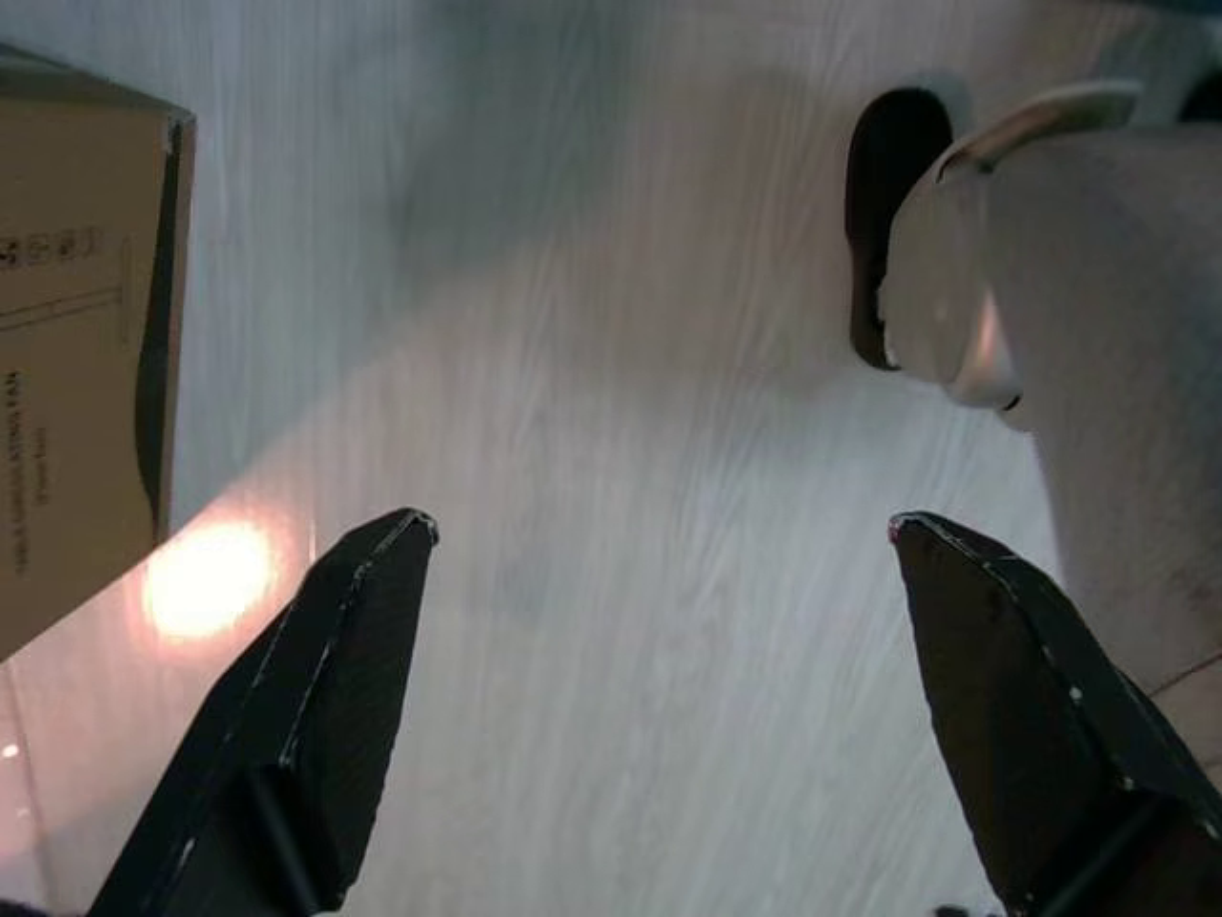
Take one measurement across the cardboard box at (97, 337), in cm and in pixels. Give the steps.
Actual span ~ 40.5 cm
Edge pixels: (97, 79), (97, 593)
Span in the image = 593 - 79 = 514 px
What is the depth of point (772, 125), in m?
0.532
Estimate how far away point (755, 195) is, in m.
0.552
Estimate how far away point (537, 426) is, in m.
0.640
